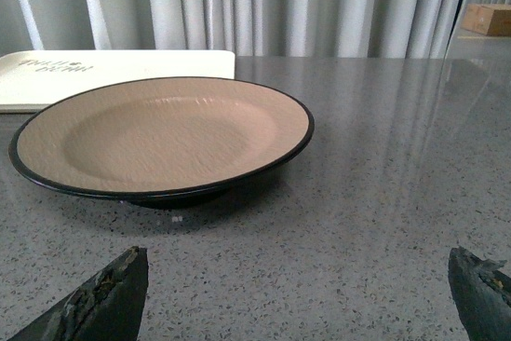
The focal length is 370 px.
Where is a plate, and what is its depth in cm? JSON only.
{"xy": [146, 142], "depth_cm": 31.7}
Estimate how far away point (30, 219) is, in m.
0.256
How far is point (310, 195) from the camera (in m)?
0.289
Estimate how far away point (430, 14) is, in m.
0.667
